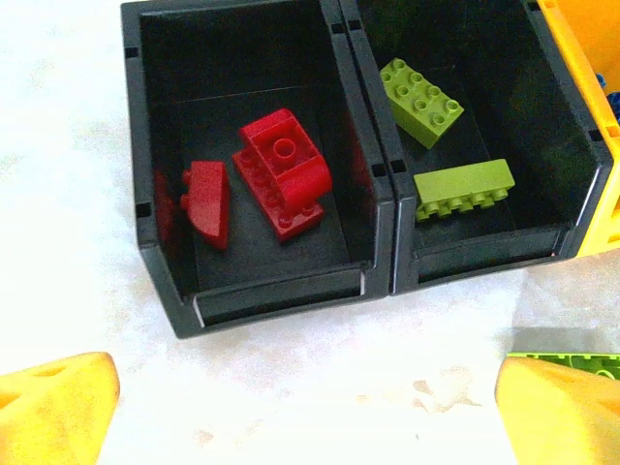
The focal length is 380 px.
[request] Nudge the lime green lego near column 461, row 188 a little rightward in the picture: are the green brick near column 599, row 363 and the lime green lego near column 461, row 188 then closer together or further apart? Answer in JSON.
[reply] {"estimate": "closer together"}
[request] Sweeping sideways from the photo's centre, which direction gets you to the green brick near column 599, row 363 before you hit the edge, left or right? Answer in JSON.
[reply] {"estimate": "right"}
[request] Is a rightward sweep from the image centre the one that risks meeting the black bin near column 211, row 67? Answer in JSON.
[reply] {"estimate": "no"}
[request] If the lime green lego near column 461, row 188 were dragged vertically to the bottom of the photo, would the bottom-left quarter contain it? Answer in JSON.
[reply] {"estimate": "no"}
[request] Which side of centre, left or right, is the only one the part of the yellow bin near column 584, row 28 is absent from? Answer in JSON.
[reply] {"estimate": "left"}
